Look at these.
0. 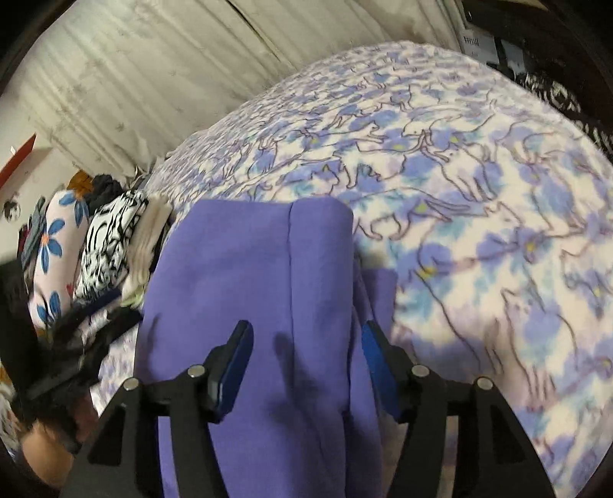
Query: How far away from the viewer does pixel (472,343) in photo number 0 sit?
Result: 5.4 in
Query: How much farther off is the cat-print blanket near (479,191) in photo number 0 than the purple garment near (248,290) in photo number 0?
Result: 1.3 in
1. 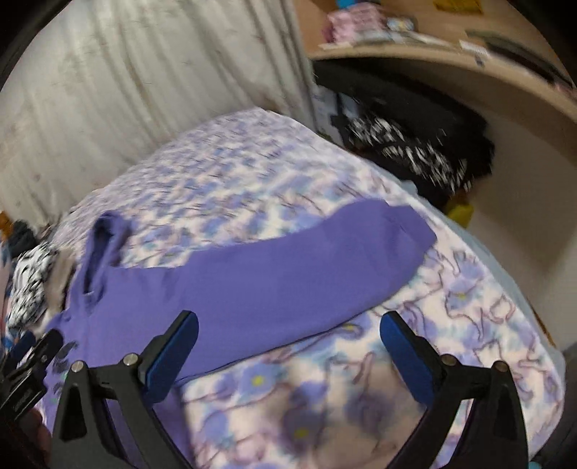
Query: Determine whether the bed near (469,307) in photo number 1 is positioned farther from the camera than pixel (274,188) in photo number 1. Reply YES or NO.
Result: NO
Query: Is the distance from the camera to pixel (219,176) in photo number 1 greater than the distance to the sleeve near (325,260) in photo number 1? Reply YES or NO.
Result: YES
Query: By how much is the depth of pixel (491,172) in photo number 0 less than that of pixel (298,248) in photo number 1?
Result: 4.5 in
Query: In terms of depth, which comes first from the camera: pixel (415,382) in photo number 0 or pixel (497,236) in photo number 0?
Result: pixel (415,382) in photo number 0
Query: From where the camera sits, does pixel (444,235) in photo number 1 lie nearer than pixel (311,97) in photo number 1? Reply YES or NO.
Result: YES
